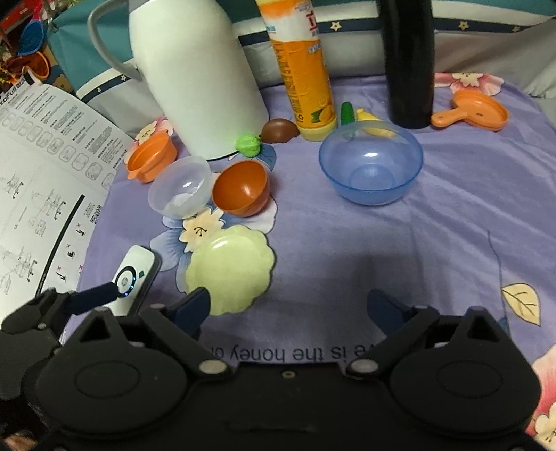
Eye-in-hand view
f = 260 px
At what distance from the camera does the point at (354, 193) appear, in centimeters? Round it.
22
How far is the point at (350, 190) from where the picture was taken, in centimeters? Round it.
22
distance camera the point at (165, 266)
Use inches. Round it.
11
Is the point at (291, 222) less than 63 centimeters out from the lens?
yep
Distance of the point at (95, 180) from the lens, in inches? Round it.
17
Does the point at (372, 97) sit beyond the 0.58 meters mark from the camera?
nope
